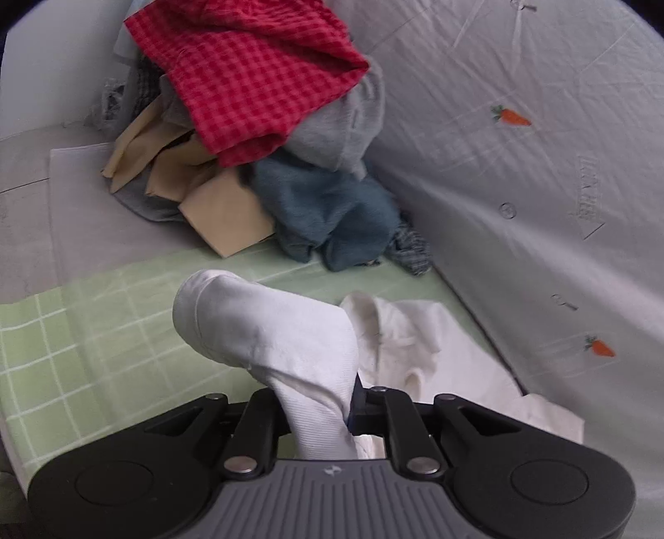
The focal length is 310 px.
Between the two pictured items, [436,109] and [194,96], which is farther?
[436,109]

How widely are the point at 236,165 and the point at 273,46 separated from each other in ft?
0.505

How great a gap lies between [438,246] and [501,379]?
0.923ft

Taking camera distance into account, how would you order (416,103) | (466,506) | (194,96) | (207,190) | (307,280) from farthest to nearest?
(416,103) → (307,280) → (207,190) → (194,96) → (466,506)

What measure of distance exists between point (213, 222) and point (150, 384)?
18.0 cm

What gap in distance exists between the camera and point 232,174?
0.302 m

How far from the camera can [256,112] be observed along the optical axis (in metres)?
0.254

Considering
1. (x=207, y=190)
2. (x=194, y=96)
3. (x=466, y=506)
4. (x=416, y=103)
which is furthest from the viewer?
(x=416, y=103)

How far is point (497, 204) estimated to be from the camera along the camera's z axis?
0.460 m

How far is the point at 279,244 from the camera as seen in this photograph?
1.310ft

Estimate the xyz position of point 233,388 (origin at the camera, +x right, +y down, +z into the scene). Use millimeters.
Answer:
(-88, 79, 261)

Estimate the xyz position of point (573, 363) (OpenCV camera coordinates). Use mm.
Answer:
(468, 121, 445)

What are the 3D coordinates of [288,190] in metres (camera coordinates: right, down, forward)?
(-0.046, -0.121, 0.319)

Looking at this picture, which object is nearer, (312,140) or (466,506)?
(466,506)

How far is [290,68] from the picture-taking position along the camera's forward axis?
0.864 feet

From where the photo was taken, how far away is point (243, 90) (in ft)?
0.804

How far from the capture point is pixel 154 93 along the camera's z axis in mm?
274

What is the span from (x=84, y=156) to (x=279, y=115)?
0.963ft

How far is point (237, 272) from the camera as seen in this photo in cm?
33.5

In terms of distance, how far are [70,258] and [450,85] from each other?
1.993 ft

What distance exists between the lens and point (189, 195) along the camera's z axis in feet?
0.969

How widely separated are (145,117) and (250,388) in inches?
13.17

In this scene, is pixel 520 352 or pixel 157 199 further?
pixel 520 352
